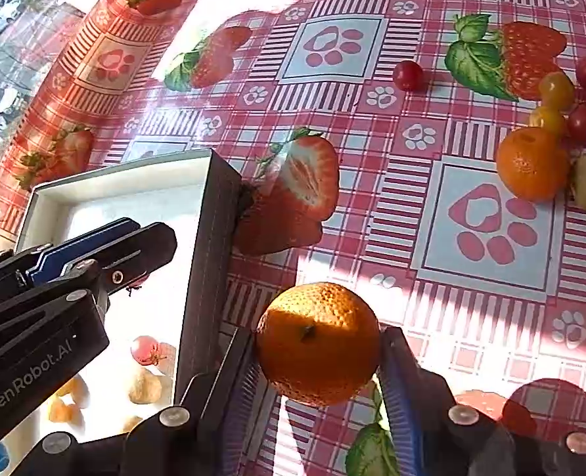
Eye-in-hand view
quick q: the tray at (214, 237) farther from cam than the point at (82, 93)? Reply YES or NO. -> NO.
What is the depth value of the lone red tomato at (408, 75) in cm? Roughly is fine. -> About 22 cm.
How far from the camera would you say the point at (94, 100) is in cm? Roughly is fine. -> About 37 cm.
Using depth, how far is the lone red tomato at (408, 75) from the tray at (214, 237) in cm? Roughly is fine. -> About 15 cm.
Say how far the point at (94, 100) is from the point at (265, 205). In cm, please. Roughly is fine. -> About 26 cm.
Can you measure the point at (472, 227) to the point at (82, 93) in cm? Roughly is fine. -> About 39 cm.
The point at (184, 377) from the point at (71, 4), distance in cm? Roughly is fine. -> About 140 cm.
